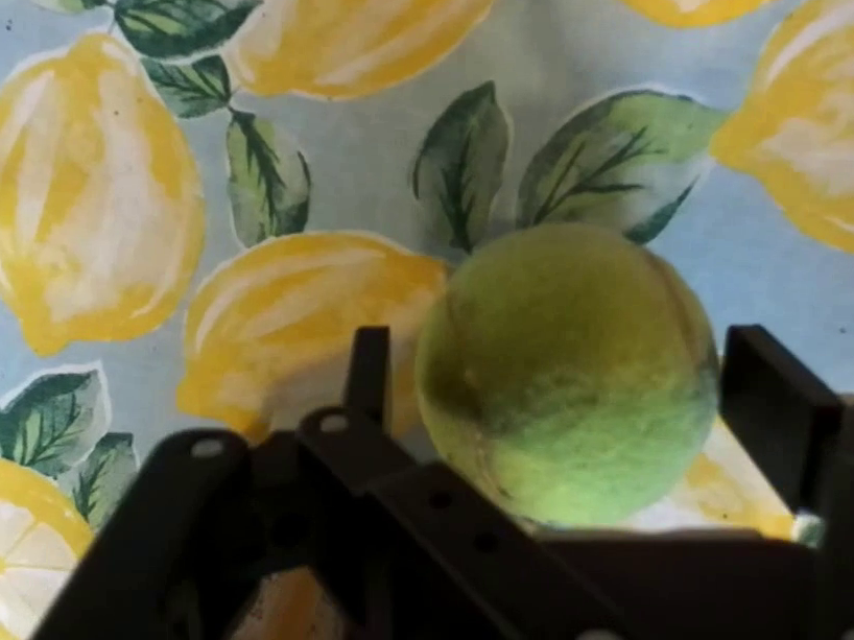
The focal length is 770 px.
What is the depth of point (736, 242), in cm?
19.1
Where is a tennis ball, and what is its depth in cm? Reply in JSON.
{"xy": [567, 369], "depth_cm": 13.6}
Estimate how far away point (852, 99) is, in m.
0.178
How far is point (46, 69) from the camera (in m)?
0.201
